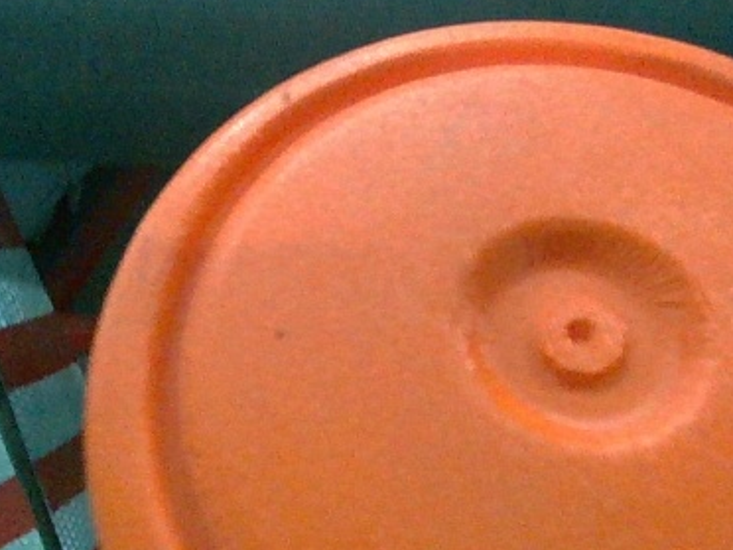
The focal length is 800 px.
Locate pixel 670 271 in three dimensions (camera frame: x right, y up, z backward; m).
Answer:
(0.027, 0.000, -0.071)

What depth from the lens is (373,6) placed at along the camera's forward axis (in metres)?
0.204

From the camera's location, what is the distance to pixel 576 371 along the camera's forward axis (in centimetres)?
6.9

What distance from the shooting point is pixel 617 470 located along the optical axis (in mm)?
67

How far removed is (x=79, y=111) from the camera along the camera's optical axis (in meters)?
0.215

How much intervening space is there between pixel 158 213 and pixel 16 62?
0.171m

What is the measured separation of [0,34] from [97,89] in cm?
3.0

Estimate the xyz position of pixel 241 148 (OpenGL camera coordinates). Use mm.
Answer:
(-11, 11, -70)

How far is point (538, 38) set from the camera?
2.87 inches

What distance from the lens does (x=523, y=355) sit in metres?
0.070

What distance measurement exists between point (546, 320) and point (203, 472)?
3.2 centimetres

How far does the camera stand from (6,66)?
0.701ft

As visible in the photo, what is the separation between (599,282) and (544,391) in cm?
1.2

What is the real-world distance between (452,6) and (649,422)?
15.9cm

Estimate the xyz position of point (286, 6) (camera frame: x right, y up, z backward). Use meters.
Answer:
(-0.021, 0.070, -0.204)

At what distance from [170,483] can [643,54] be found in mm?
57

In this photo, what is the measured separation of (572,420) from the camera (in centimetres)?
6.9

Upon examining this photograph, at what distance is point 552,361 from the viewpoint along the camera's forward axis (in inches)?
2.75
